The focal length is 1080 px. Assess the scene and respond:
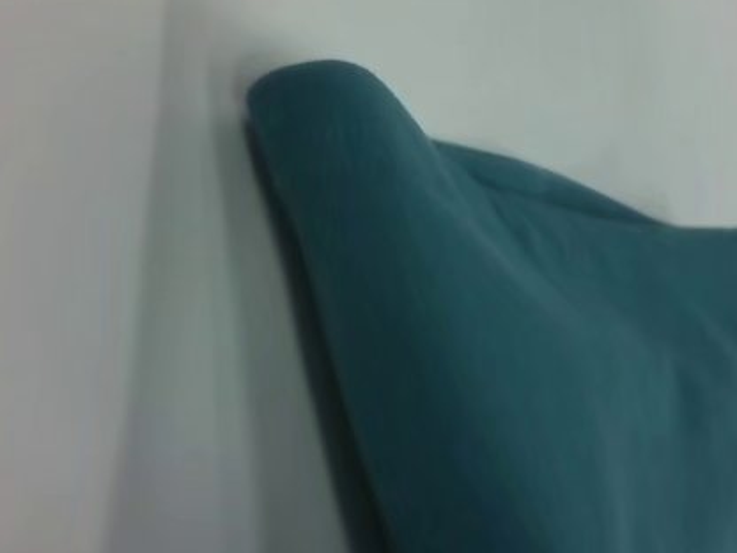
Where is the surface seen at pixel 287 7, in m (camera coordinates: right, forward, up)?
(-0.016, 0.221, 0.054)

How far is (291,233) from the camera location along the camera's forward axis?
0.211m

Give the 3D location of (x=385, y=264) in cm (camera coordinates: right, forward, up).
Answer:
(0.3, 19.6, 0.2)

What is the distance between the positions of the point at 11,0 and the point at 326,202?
0.064 meters

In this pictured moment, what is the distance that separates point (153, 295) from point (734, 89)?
17.18 inches

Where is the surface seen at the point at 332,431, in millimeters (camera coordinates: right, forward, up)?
(-7, 213, -31)

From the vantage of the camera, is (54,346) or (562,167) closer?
(54,346)

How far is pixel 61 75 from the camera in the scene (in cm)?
16.6

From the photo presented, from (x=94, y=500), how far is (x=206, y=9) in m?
0.091

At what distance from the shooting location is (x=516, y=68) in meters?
0.316

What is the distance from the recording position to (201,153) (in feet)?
0.628

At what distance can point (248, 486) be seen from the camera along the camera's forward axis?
18.9 cm

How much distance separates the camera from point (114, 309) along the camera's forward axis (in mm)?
169

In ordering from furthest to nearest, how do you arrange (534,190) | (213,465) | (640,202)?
(640,202) > (534,190) > (213,465)

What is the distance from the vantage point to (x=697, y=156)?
0.470 meters

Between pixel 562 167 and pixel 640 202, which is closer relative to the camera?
pixel 562 167

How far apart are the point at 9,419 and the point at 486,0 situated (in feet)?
0.658

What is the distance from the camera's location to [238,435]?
0.189 metres

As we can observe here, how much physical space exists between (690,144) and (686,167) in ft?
0.044

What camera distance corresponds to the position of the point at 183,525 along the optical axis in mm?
174

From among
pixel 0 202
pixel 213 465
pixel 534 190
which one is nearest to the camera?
pixel 0 202

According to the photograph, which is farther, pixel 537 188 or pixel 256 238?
pixel 537 188
